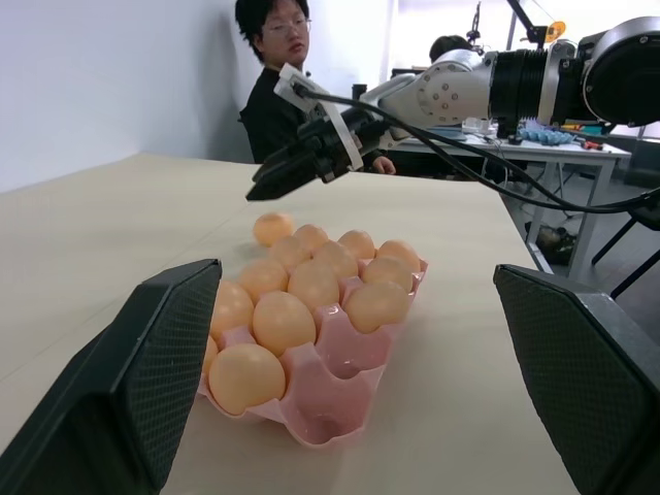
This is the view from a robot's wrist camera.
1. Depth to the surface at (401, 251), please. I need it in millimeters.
Approx. 344 millimeters.
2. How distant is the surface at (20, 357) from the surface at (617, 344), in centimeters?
Approx. 34.7 centimeters.
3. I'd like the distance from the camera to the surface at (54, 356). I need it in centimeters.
Approx. 28.6 centimeters.
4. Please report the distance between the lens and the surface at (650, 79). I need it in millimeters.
Approx. 268 millimeters.
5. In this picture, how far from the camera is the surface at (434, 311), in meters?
Approx. 0.355 meters.
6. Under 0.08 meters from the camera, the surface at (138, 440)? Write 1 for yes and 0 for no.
1
